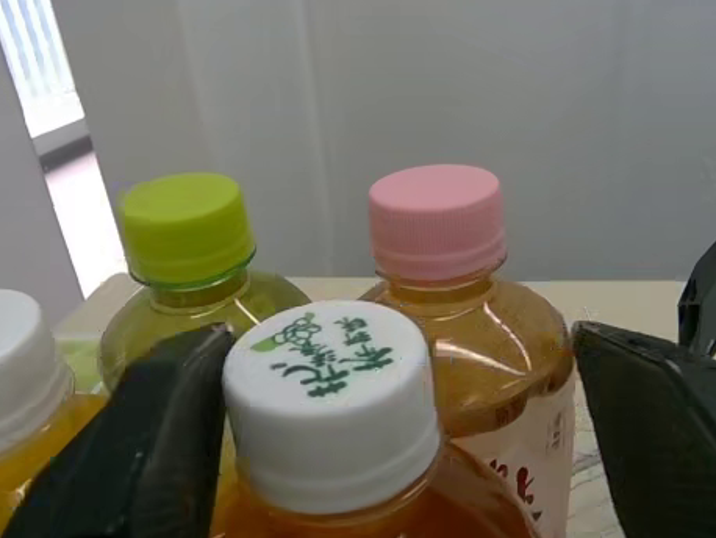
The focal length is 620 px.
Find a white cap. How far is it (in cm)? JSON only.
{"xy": [327, 401], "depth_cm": 7.8}
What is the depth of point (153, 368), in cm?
8.3
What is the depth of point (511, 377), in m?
0.128
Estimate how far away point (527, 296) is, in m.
0.144
